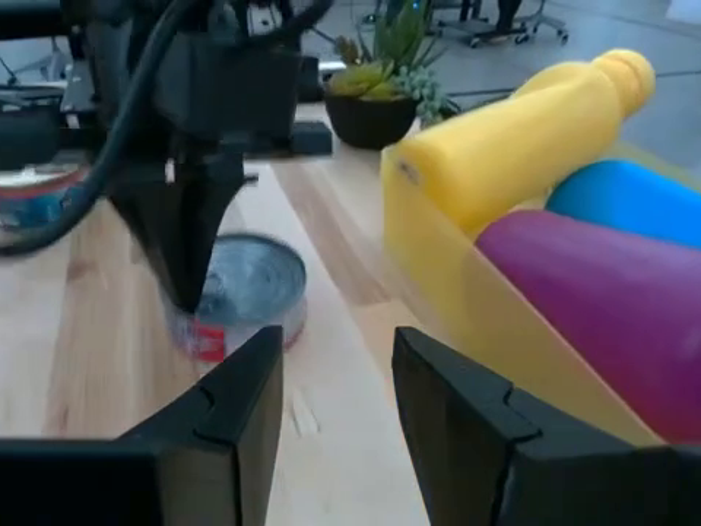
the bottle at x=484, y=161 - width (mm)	63
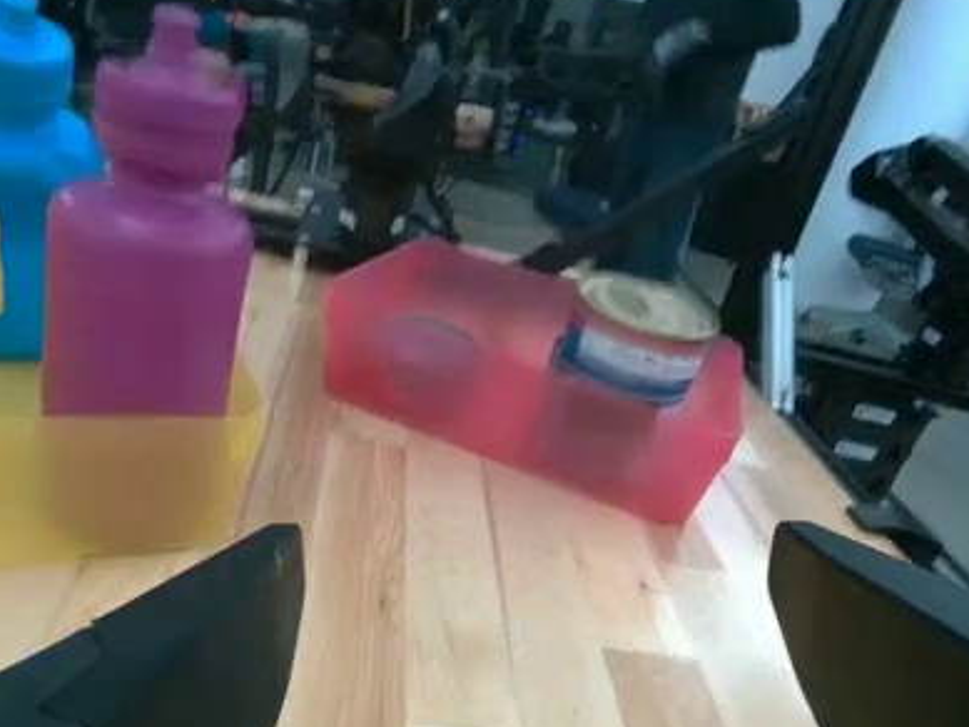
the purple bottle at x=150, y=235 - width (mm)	65
